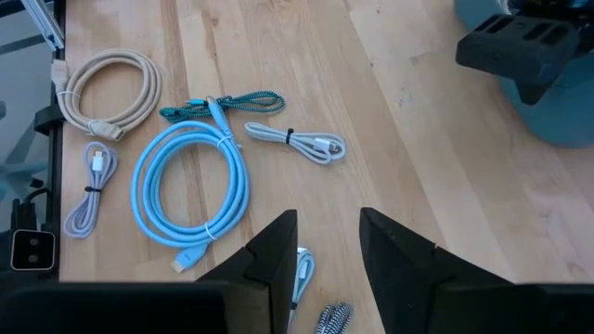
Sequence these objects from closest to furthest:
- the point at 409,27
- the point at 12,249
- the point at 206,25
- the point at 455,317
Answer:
the point at 455,317 → the point at 12,249 → the point at 409,27 → the point at 206,25

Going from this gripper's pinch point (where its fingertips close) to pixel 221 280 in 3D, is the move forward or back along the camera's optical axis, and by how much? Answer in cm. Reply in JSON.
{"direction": "back", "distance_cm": 5.1}

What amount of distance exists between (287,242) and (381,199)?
260 mm

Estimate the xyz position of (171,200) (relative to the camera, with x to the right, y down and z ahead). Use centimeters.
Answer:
(-14.9, 3.8, 35.2)

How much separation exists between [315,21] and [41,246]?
1.407ft

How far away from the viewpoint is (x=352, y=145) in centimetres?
34.3

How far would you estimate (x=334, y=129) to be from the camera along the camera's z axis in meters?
0.352

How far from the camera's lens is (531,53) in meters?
0.164

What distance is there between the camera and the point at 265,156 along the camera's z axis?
1.159 ft

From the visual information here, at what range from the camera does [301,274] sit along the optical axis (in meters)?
0.291

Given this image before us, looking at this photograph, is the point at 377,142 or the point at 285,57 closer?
the point at 377,142

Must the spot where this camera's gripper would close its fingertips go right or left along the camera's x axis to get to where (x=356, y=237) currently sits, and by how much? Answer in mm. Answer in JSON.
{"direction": "right", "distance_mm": 50}

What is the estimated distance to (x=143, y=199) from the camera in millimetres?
328

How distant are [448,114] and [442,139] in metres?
0.033

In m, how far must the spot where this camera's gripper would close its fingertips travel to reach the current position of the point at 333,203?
0.218

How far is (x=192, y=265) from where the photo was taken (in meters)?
0.324

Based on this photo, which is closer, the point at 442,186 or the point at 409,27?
the point at 442,186

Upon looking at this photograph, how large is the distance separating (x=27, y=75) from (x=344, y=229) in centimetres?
53.0

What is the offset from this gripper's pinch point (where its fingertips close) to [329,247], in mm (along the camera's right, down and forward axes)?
(22, 63, 202)

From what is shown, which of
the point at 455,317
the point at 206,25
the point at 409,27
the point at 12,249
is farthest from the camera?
the point at 206,25

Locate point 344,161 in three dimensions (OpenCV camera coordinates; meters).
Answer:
(0.053, -0.008, 0.338)

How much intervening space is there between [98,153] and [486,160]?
0.437 meters

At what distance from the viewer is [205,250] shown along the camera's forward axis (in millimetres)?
321

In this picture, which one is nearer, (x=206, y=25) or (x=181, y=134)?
(x=181, y=134)

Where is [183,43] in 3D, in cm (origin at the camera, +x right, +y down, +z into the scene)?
(-16.5, -18.0, 42.8)

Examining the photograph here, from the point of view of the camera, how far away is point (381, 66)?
371mm

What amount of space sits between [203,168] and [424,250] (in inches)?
12.71
